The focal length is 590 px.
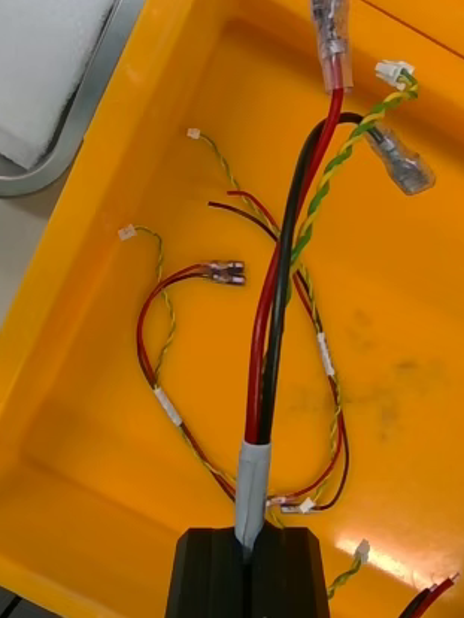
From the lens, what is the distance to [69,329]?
1.040 ft

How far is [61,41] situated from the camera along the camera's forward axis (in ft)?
0.885

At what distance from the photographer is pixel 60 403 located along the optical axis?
1.099 feet

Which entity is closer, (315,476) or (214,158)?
(214,158)

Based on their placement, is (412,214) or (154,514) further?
(154,514)

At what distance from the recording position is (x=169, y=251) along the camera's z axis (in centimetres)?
30.1

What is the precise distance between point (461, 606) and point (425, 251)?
21.6 cm

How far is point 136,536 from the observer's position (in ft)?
1.118

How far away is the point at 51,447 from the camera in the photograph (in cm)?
34.4

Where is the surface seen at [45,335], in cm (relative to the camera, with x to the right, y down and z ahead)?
(-8.4, 1.1, 27.1)

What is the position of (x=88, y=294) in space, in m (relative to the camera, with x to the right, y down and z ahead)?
(-0.075, -0.008, 0.311)

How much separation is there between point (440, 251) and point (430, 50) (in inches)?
4.44

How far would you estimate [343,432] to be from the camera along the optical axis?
12.74 inches

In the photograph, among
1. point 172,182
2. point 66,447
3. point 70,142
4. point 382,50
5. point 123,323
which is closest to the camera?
point 382,50

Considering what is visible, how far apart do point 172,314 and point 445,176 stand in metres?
0.153

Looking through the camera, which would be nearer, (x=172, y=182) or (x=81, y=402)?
(x=172, y=182)

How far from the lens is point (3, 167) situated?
0.279 metres

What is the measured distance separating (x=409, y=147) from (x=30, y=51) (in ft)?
0.613

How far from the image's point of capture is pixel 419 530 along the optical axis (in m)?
0.340

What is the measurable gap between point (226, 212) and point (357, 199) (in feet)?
0.214

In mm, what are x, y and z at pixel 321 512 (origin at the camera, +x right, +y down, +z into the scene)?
(51, 114, 341)

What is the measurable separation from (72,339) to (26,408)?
42 mm

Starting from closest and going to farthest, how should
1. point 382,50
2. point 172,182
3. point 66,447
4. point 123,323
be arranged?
point 382,50
point 172,182
point 123,323
point 66,447
